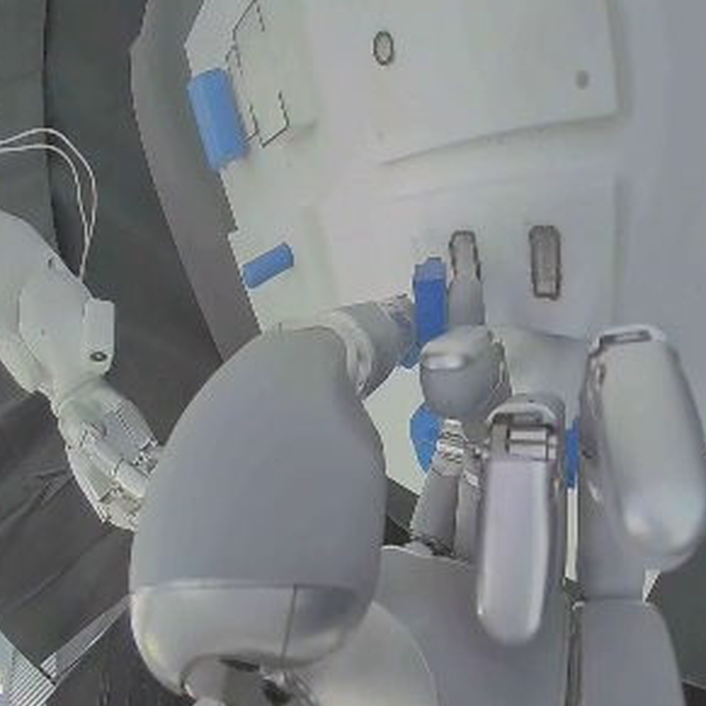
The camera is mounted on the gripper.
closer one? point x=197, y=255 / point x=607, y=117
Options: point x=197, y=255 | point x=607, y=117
point x=607, y=117
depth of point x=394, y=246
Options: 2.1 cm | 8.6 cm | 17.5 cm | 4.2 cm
17.5 cm
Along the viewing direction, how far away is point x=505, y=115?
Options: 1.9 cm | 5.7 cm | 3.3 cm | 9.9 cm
9.9 cm
